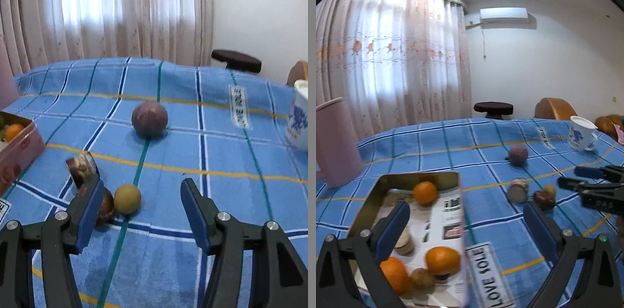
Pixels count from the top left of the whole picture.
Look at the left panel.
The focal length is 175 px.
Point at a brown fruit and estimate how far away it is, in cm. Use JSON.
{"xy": [107, 206], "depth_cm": 14.5}
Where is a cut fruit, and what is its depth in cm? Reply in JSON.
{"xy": [82, 168], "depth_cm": 17.1}
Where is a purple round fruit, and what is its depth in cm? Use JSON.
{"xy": [150, 119], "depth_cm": 22.6}
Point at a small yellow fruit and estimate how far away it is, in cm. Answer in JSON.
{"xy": [127, 198], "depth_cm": 15.2}
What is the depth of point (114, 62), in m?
0.373
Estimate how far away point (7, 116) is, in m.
0.257
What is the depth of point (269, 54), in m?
1.593
